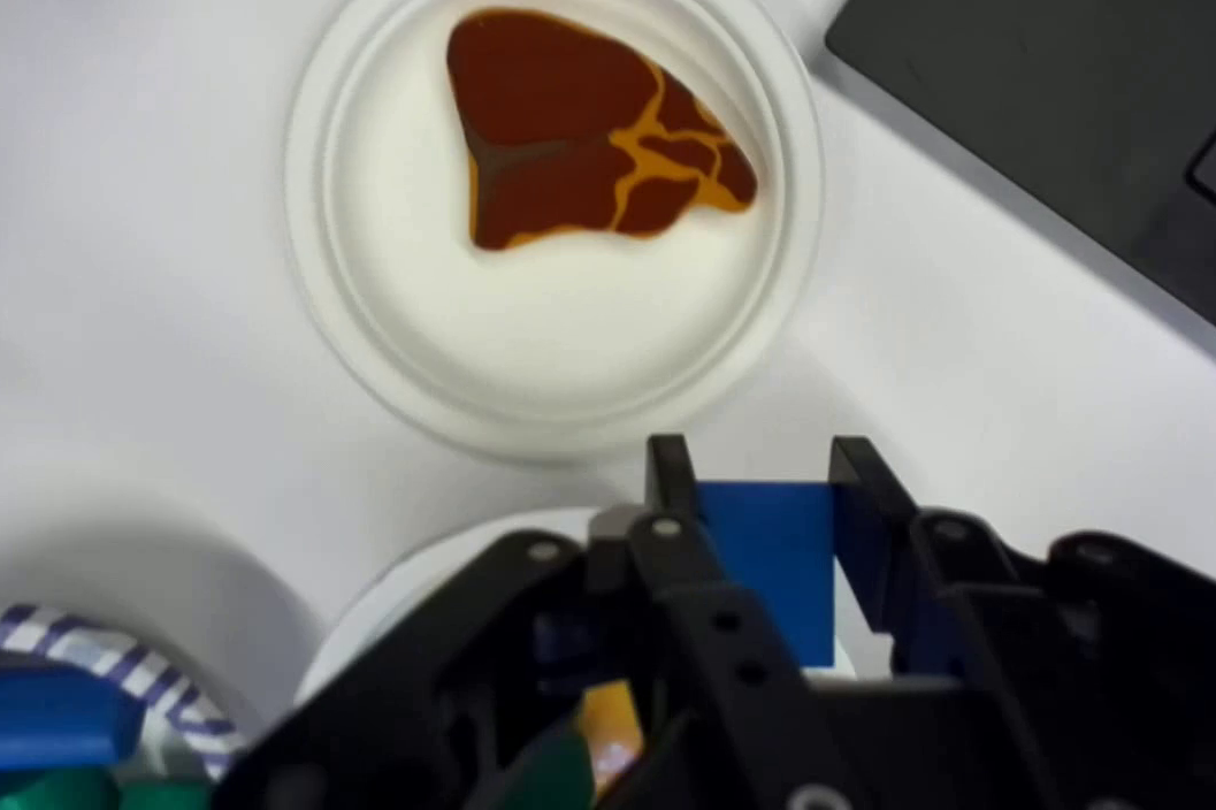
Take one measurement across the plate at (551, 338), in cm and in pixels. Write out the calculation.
True size: about 15.8 cm
Edges: (289, 221), (819, 221)
Size in pixels = 819 - 289 = 530 px
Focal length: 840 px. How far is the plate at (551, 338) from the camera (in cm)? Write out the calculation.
Depth = focal length * true size / size in pixels = 840 * 15.8 / 530 = 25.0 cm
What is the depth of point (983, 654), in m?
0.093
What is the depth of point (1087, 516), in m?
0.284
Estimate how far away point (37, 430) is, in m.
0.263
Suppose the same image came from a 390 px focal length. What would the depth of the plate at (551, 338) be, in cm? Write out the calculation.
Depth = focal length * true size / size in pixels = 390 * 15.8 / 530 = 11.6 cm
